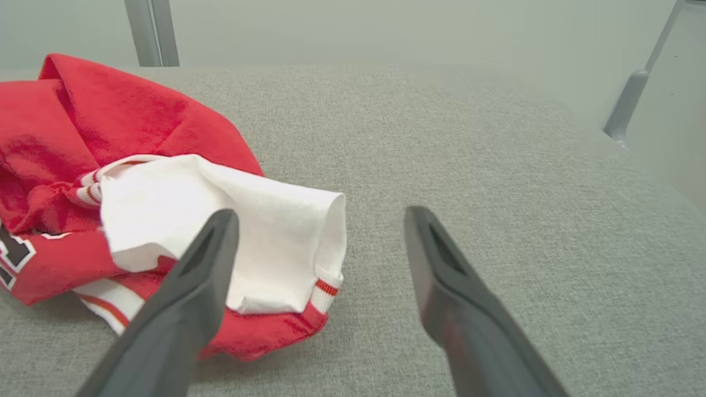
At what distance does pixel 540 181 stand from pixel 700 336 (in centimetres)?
13.0

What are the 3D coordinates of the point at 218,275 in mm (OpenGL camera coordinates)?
(-29, -16, -87)

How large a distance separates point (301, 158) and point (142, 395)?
9.94 inches

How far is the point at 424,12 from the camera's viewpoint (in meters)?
0.773

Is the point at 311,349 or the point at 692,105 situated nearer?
the point at 311,349

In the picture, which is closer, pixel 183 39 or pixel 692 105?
pixel 183 39

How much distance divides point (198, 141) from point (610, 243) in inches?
10.18

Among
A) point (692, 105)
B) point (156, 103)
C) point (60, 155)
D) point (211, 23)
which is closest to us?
point (60, 155)

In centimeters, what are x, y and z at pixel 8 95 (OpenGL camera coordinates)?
(-17.5, 5.2, -18.8)

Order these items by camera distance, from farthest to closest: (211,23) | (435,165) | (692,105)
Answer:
(692,105) > (211,23) > (435,165)

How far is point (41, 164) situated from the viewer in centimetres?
18.7

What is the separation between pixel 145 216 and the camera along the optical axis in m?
0.171

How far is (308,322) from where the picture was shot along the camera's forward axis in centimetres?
17.1

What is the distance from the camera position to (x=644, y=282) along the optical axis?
10.08 inches

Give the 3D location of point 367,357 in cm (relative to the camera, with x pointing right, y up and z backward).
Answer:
(0.6, -7.4, -19.8)

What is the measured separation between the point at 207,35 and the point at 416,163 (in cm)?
58.4

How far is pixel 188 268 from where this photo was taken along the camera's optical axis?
85 mm

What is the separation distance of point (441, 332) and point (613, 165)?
0.340m

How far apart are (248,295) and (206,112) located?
0.382ft

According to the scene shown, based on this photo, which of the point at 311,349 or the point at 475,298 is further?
the point at 311,349

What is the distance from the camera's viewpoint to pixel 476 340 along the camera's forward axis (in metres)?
0.073

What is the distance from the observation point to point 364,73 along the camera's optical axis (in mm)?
464

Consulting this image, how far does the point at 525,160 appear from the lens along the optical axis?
341 mm
